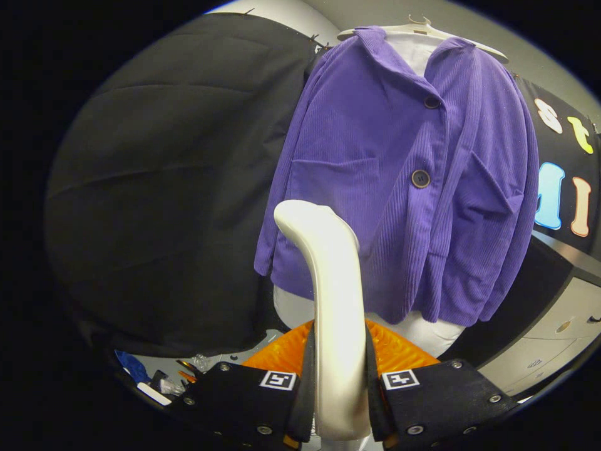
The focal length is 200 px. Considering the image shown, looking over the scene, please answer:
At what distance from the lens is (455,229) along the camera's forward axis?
17.8 centimetres

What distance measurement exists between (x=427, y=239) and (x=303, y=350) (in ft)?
0.505

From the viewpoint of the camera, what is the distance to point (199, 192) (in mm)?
694

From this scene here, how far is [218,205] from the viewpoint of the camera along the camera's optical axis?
76.0 centimetres

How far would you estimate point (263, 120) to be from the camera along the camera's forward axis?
732 millimetres

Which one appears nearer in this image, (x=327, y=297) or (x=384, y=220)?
(x=327, y=297)

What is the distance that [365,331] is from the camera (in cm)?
10.6

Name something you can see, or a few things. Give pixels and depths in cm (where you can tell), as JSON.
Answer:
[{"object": "purple corduroy jacket", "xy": [408, 181], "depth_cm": 18.7}, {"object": "white garment steamer", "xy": [330, 300], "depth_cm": 11.5}, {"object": "grey cabinet", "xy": [565, 326]}, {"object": "white hanger", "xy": [427, 31]}]

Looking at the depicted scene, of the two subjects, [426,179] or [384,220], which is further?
[384,220]

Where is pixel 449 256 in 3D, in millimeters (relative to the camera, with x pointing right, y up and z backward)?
(165, -40, -185)

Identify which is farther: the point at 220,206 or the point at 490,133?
the point at 220,206

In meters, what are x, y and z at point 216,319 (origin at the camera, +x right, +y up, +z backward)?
(-0.461, -0.535, -0.896)

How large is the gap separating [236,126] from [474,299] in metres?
0.878

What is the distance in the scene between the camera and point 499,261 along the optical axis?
152 mm

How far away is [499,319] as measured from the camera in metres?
0.184

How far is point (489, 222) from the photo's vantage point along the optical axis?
6.08 inches

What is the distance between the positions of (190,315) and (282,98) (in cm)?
120.9

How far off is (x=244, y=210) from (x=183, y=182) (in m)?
0.292
